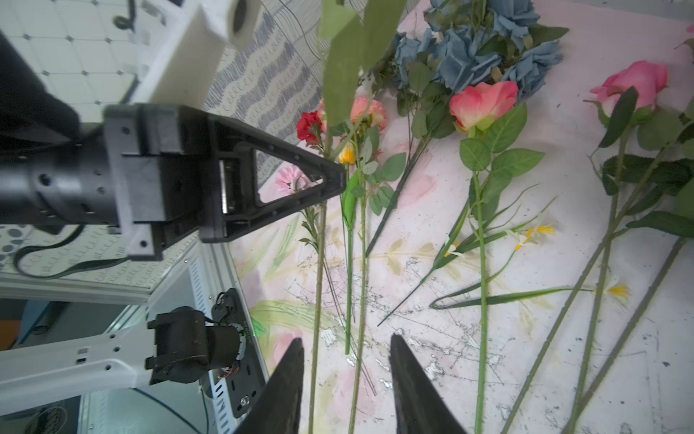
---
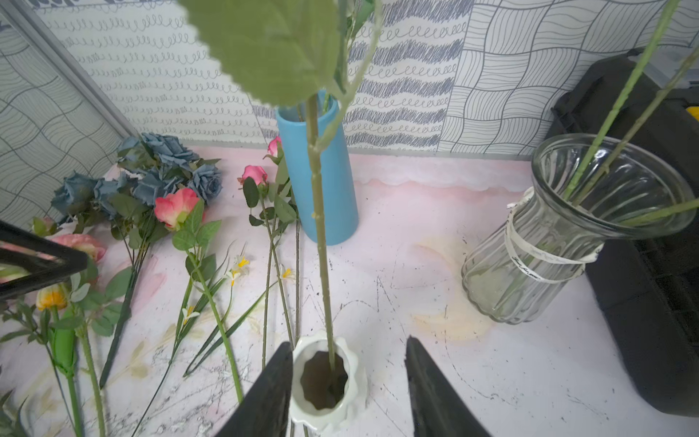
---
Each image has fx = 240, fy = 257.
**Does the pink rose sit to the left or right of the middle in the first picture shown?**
Right.

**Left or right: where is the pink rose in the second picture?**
Left.

